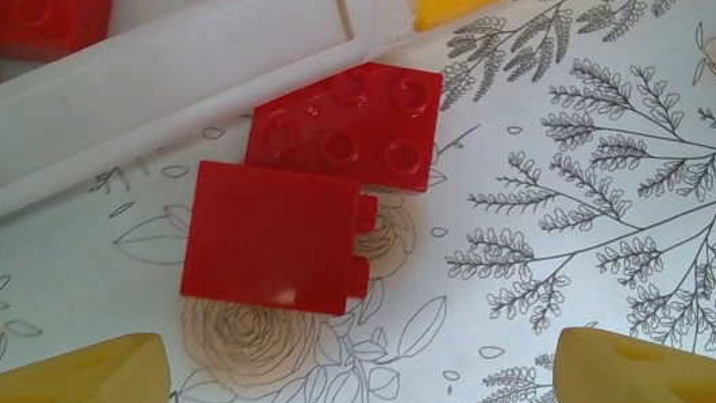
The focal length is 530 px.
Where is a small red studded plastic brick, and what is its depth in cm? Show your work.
Location: (273, 231)
Opposite edges: (191, 227), (353, 249)
Size in the image = √((353 - 191)² + (249 - 227)²) = 163 px
Actual size ≈ 3.8 cm
Depth = focal length × actual size / size in the image = 530 × 3.8 / 163 = 12.4 cm
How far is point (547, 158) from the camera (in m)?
0.156
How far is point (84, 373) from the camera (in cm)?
7.5
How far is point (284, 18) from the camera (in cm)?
11.7
